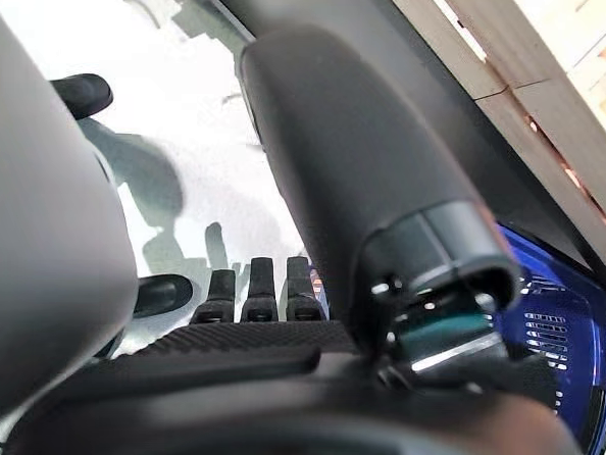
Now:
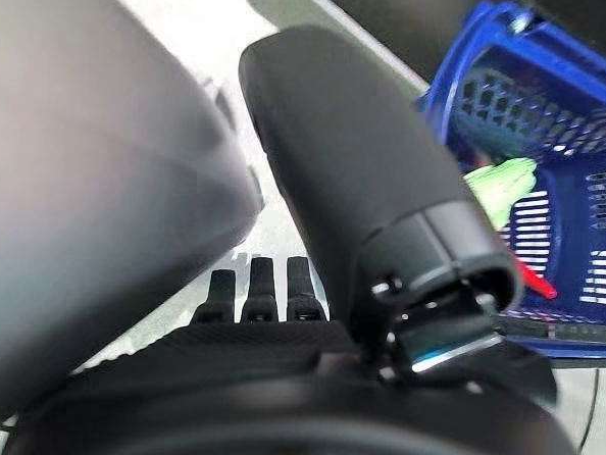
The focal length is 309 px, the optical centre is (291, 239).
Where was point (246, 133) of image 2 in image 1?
[248, 226]
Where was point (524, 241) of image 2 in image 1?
hidden
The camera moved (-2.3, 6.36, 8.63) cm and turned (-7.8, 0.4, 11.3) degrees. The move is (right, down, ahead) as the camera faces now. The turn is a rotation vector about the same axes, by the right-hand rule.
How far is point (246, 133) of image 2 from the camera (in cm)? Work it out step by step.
Same point in image 1: (248, 226)
Lens distortion: small
Without the rotation = (248, 226) rotated by (7.8, -0.4, -11.3) degrees = (239, 193)
Disparity in y = 193 - 133 = 60 px
Pixels from centre = 193 - 239 = -46 px
Depth = (focal length · move down - pixels from centre · move ahead) / disparity = (309 · 6.36 - (-46) · 8.63) / 60 = (1965.24 - (-396.98)) / 60 = 2362.22 / 60 = 39.4 cm
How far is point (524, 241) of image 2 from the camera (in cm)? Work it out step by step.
Same point in image 1: hidden, so can't triangulate
Depth ≈ 41.3 cm
